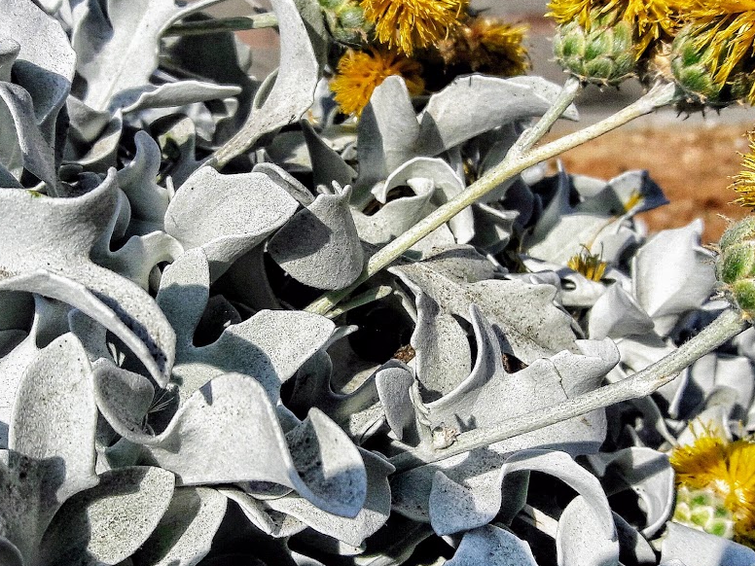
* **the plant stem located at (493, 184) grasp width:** 0.3 centimetres
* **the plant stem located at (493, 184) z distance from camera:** 29.5 centimetres
